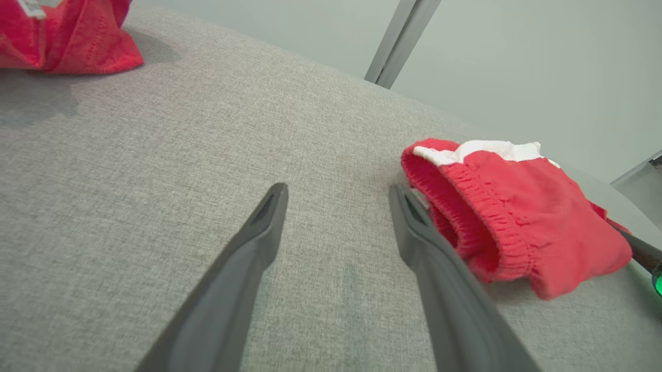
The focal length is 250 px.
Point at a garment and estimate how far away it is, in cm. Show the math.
Position in the image: (523, 226)
Endpoints: (460, 145), (576, 286)
Size in pixels = sqrt((576 - 460)^2 + (286 - 145)^2) = 183 px
Actual size ≈ 10.7 cm
Depth = focal length * actual size / size in pixels = 250 * 10.7 / 183 = 14.6 cm
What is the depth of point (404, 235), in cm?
8.5
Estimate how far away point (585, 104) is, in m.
0.659
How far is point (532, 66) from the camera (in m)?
0.599
